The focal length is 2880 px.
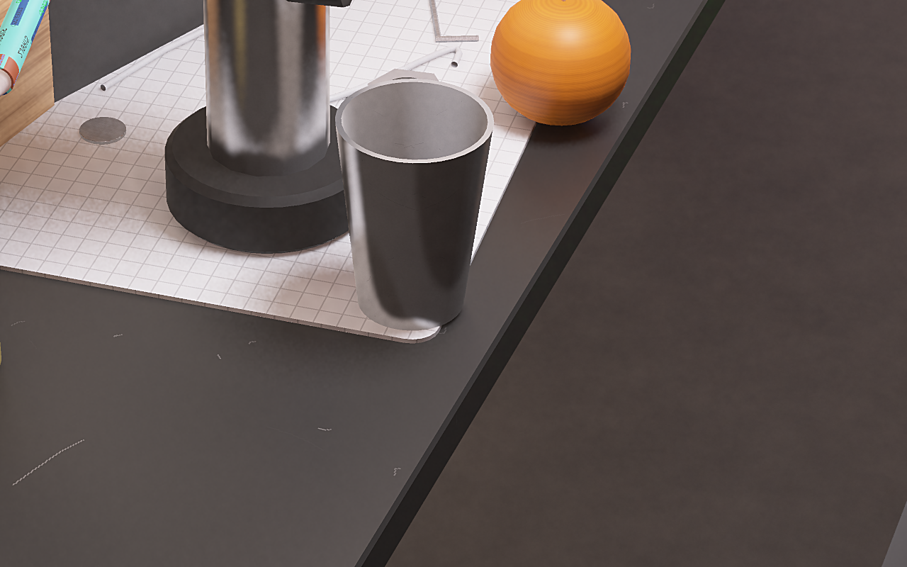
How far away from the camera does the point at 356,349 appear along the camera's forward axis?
1.41m

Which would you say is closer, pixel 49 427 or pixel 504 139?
pixel 49 427

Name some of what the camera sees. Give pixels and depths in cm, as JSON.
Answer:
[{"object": "coin", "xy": [103, 130], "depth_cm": 156.2}]

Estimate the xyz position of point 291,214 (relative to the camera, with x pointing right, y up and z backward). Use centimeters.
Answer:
(-8.2, 3.5, -145.8)

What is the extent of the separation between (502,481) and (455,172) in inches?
50.51

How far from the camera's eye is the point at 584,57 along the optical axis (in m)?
1.54

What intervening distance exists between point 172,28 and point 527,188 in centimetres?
24.5

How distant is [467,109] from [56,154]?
0.26m

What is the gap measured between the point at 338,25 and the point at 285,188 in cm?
22.9

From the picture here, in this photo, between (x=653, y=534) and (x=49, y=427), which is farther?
(x=653, y=534)

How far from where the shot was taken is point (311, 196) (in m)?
1.46

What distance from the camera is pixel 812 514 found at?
8.525 feet

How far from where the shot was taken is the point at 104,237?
4.863 feet

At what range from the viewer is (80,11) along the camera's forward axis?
157.5cm

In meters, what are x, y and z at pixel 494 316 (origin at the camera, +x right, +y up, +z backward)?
(0.020, -0.016, -1.439)

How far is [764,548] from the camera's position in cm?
255.8

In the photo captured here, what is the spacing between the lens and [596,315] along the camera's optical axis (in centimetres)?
284.1

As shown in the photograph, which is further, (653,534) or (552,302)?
(552,302)
